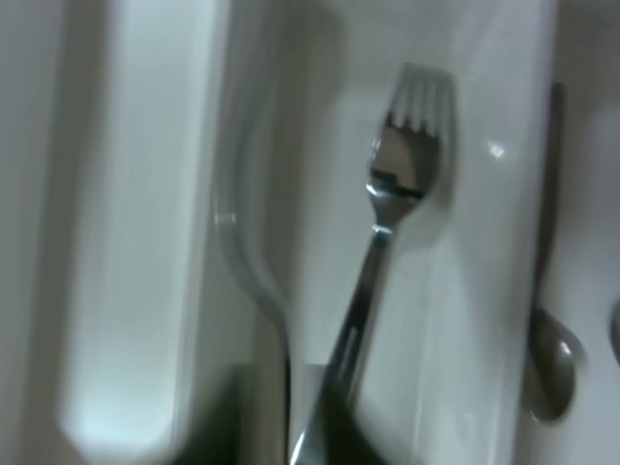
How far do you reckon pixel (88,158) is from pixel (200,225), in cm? approx. 6.4 centimeters
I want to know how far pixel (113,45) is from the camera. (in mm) approx. 190 millimeters
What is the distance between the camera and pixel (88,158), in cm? approx. 19.0 centimeters
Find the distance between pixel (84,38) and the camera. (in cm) approx. 19.1 centimeters
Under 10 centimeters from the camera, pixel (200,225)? no
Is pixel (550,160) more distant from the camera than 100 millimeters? yes
